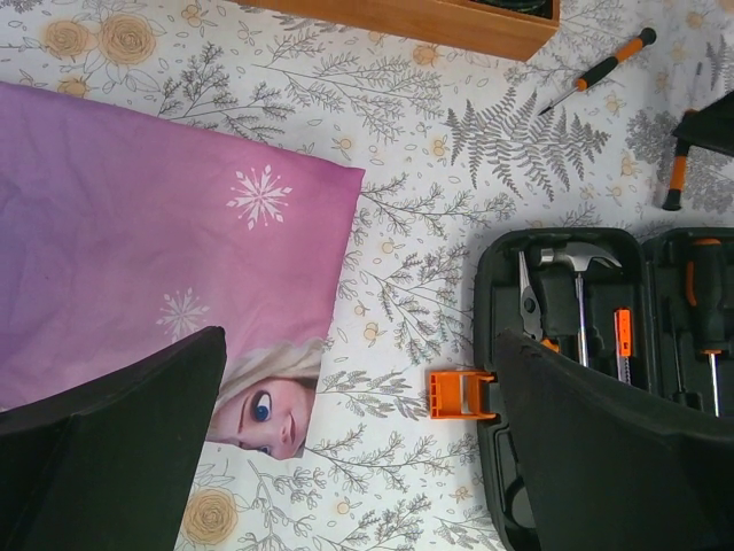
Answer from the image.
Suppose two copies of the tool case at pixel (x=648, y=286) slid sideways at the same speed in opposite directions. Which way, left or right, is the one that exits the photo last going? Left.
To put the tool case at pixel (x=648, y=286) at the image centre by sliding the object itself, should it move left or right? Left.
